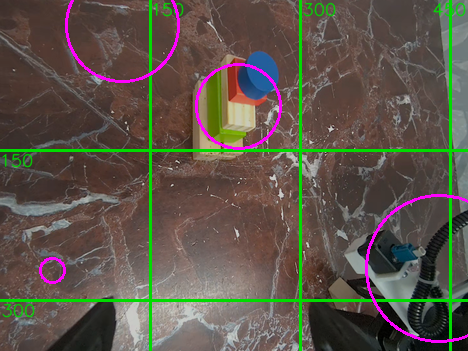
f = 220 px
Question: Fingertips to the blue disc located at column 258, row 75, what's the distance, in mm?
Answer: 158 mm

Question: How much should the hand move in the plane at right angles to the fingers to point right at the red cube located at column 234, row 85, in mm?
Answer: 19 mm right / 78 mm up

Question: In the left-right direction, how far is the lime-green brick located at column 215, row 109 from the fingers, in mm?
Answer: 4 mm right

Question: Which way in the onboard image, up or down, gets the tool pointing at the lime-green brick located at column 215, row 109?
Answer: up

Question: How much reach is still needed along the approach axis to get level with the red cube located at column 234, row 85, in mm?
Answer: 139 mm

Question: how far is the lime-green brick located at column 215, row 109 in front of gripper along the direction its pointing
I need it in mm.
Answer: 161 mm

